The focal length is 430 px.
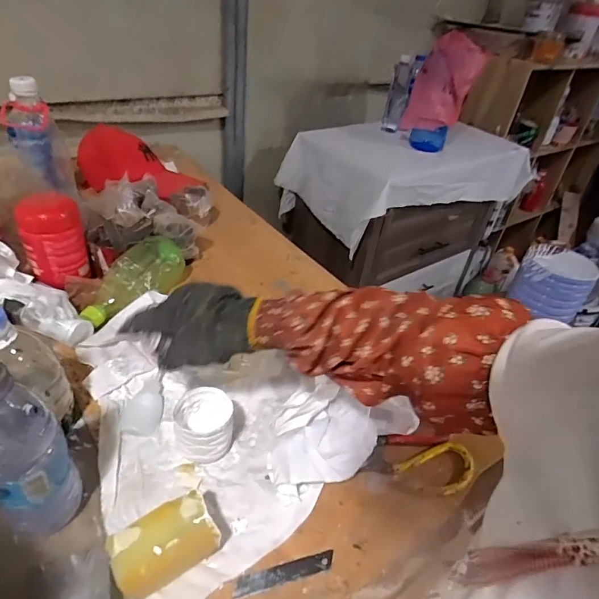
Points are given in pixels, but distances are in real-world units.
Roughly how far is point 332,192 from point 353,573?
108.0 centimetres

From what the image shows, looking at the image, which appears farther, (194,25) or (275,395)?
(194,25)

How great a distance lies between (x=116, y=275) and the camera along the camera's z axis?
0.660 metres

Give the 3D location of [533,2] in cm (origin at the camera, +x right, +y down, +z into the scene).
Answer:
(73.0, -92.7, 135.3)

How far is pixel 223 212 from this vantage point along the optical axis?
915 mm

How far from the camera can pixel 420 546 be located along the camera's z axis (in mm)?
444

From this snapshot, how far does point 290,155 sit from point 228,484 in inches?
45.07

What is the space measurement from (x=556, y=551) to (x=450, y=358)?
142 millimetres

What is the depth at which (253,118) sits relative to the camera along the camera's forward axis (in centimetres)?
143.2

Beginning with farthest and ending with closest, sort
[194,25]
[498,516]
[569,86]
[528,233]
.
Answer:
[528,233] → [569,86] → [194,25] → [498,516]

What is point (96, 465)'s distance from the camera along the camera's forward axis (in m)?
0.471

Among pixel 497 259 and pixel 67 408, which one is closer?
pixel 67 408

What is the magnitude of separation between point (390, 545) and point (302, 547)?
0.299 ft

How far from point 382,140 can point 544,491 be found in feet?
4.141

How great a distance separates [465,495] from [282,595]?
227 mm

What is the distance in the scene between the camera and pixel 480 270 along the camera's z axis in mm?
2084

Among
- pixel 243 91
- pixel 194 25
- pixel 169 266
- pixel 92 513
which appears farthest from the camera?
pixel 243 91

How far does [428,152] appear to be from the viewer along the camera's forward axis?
1.313m

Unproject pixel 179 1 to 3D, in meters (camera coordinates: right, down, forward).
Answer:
(-0.316, -0.784, 1.140)

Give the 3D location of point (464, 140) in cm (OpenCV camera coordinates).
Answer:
(53.6, -51.8, 141.3)

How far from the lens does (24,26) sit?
4.235ft

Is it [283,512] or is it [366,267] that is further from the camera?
[366,267]

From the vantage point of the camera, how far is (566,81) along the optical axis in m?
1.538
